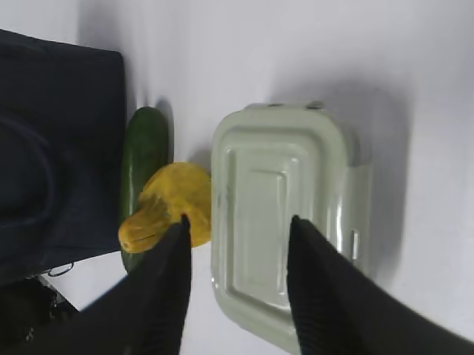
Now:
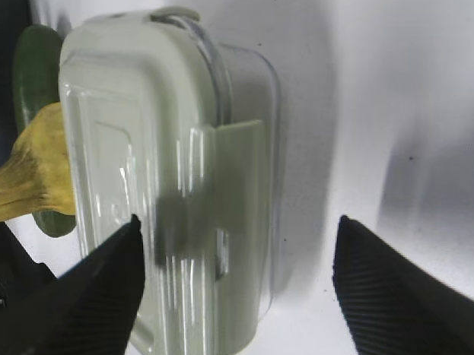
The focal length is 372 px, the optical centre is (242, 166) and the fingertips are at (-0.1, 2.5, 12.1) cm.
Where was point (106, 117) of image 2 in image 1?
[263, 166]
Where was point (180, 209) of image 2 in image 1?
[330, 218]
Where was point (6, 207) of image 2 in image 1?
[144, 240]
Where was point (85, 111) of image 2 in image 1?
[241, 163]
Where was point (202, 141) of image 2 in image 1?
[347, 175]
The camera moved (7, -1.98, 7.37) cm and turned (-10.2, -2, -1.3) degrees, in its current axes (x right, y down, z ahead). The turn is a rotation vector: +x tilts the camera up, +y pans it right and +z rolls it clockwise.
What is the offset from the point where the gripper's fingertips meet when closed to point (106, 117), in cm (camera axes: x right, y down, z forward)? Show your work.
Match in image 1: (263, 166)
Lens distortion: small
Without the rotation = (263, 166) rotated by (10.2, 2, 1.3) degrees = (277, 100)
Parallax in x = 277 - 106 = 171 px
Pixels from centre = 277 - 242 = 35 px
Depth = (focal length · move right - pixels from centre · move ahead) / parallax = (372 · 7 - 35 · 7.37) / 171 = (2604 - 257.95) / 171 = 2346.05 / 171 = 13.7 cm
Right of the camera = (x - centre x) · depth / focal length = (106 - 242) · 13.7 / 372 = -5.0 cm
Down from the camera = (y - centre y) · depth / focal length = (117 - 166) · 13.7 / 372 = -1.8 cm
Offset = (right, down, depth) - fingertips = (-5.0, -1.8, 13.7) - (-0.1, 2.5, 12.1) = (-4.9, -4.3, 1.6) cm
Between the fingers? no
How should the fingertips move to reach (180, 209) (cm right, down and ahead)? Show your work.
Match in image 1: (330, 218)
Lens distortion: small
Without the rotation = (330, 218) rotated by (10.2, 2, 1.3) degrees = (343, 154)
Parallax in x = 343 - 180 = 163 px
Pixels from centre = 343 - 242 = 101 px
Depth = (focal length · move right - pixels from centre · move ahead) / parallax = (372 · 7 - 101 · 7.37) / 163 = (2604 - 744.37) / 163 = 1859.63 / 163 = 11.4 cm
Right of the camera = (x - centre x) · depth / focal length = (180 - 242) · 11.4 / 372 = -1.9 cm
Down from the camera = (y - centre y) · depth / focal length = (209 - 166) · 11.4 / 372 = 1.3 cm
Offset = (right, down, depth) - fingertips = (-1.9, 1.3, 11.4) - (-0.1, 2.5, 12.1) = (-1.8, -1.2, -0.7) cm
Between the fingers? maybe
